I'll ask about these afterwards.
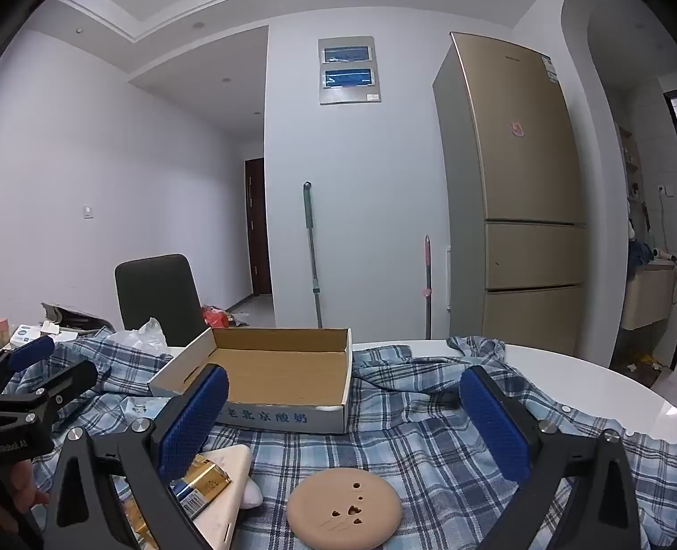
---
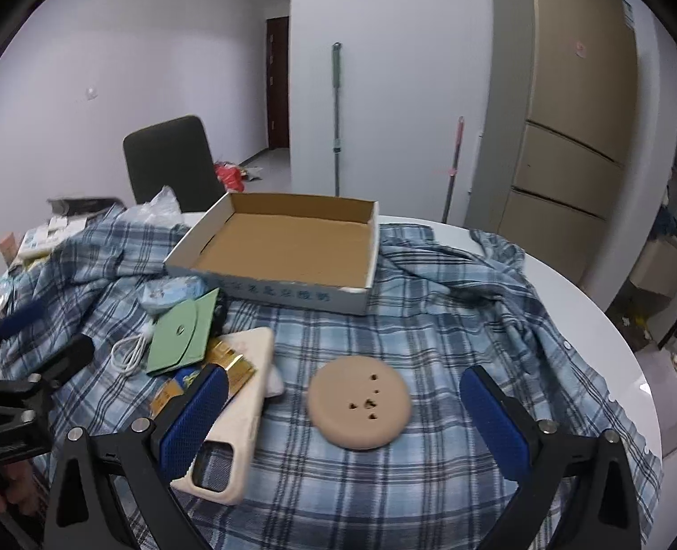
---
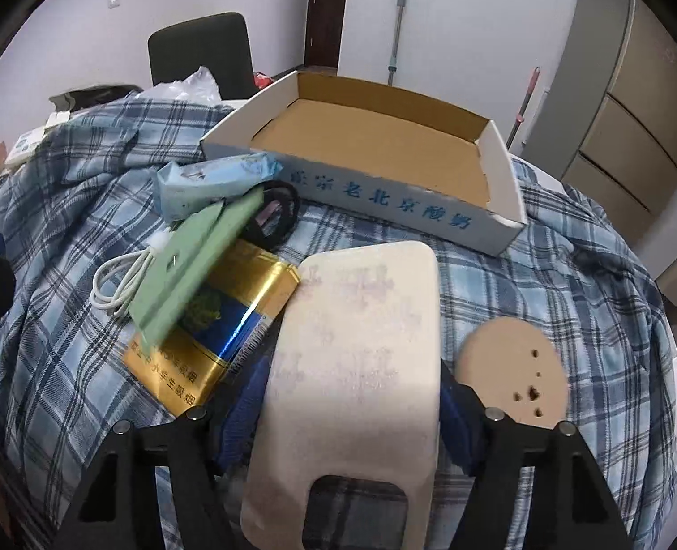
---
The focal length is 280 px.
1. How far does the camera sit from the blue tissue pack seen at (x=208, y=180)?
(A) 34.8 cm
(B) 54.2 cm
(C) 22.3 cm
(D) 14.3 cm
D
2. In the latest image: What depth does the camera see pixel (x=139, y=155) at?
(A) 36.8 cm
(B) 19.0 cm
B
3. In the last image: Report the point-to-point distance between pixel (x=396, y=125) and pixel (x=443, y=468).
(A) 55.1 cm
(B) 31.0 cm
B
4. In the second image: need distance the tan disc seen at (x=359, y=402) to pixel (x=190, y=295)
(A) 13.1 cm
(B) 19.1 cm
B
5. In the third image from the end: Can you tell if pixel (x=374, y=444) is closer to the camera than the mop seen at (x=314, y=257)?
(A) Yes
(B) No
A
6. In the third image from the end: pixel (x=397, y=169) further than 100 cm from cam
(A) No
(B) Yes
B
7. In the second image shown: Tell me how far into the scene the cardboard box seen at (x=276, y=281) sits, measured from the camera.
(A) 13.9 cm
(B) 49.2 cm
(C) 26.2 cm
C
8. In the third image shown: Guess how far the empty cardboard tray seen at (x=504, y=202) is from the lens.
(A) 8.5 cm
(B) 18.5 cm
B
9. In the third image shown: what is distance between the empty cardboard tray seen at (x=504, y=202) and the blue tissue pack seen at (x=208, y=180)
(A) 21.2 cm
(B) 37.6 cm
A
